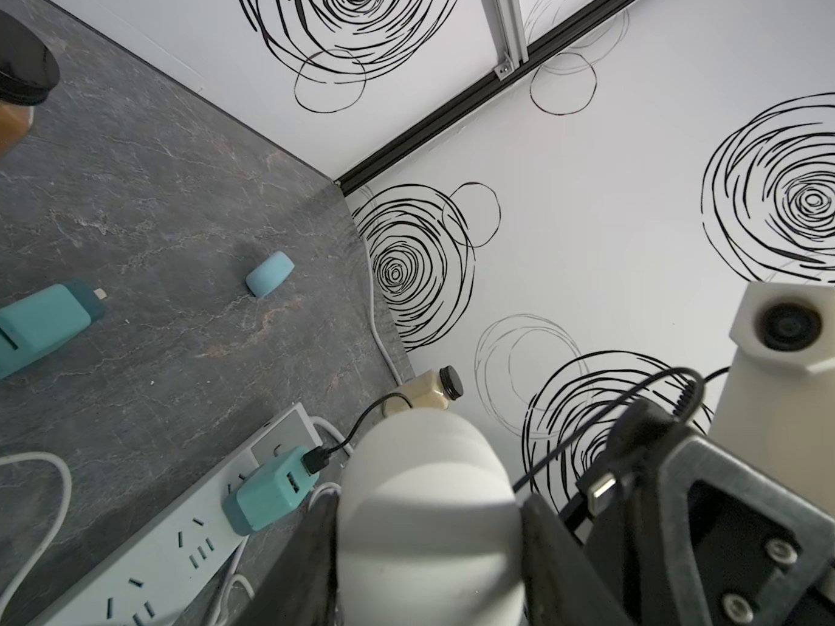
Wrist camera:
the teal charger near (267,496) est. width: 33 mm
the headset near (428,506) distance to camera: 81 mm
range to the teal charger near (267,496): 252 mm
